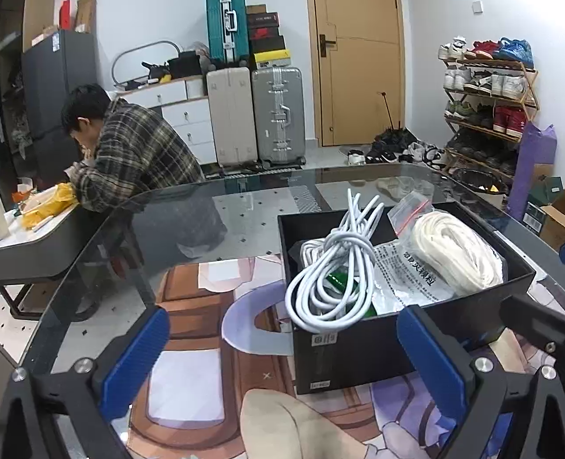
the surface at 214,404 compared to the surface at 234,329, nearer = the surface at 214,404
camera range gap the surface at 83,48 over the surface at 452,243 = 122 cm
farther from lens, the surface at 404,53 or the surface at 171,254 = the surface at 404,53
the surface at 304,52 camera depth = 197 cm
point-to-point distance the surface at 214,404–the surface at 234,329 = 7 cm
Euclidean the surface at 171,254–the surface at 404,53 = 276 cm
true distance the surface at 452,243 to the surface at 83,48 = 262 cm
